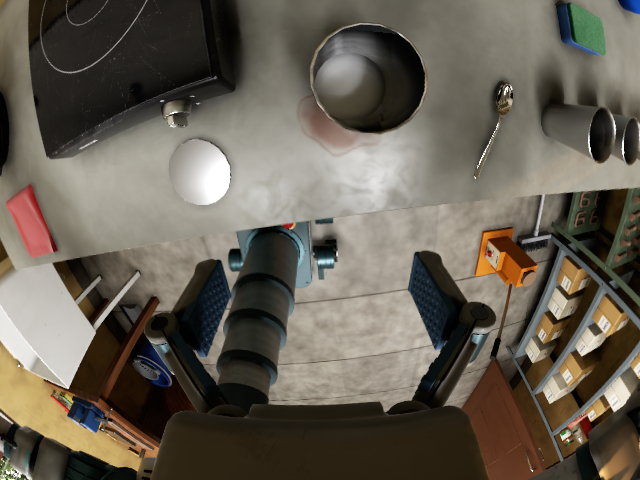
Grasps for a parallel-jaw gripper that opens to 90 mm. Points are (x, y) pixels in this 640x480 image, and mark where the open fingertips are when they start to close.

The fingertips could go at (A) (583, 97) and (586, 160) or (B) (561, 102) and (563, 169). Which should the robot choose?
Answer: A

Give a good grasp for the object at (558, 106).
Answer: [[581, 162], [588, 97]]

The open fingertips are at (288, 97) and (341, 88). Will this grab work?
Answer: Yes

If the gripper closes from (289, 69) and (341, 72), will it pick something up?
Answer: Yes

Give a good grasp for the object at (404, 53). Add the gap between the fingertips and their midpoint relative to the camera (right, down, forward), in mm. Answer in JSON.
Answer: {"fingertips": [[332, 24], [348, 52]], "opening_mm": 27, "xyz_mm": [16, -156, 167]}

